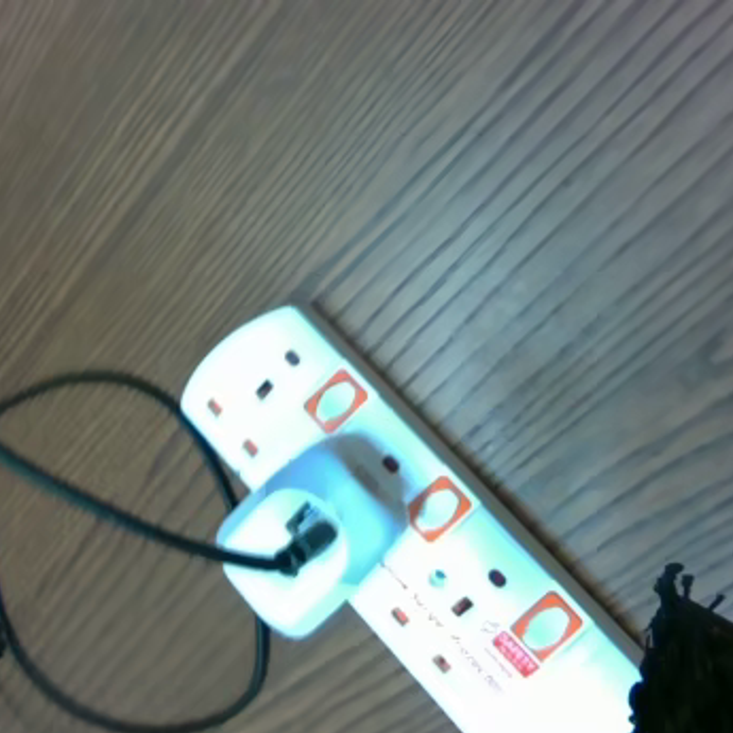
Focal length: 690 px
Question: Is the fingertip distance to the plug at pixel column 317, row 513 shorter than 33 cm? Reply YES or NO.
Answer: YES

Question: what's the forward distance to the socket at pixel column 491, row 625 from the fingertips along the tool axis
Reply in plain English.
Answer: In the gripper's forward direction, the gap from the tips to the socket at pixel column 491, row 625 measures 11 cm.

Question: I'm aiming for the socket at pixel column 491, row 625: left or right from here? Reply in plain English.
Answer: With respect to the fingers, the socket at pixel column 491, row 625 is located on the right.

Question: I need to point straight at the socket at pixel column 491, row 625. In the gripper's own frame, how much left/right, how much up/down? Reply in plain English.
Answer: To line the gripper up with the socket at pixel column 491, row 625 in its own frame, it should move 6 cm to the right and 11 cm down.

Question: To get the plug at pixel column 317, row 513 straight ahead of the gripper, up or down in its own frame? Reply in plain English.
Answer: To aim directly at the plug at pixel column 317, row 513, the end effector must shift, in its own frame, down.

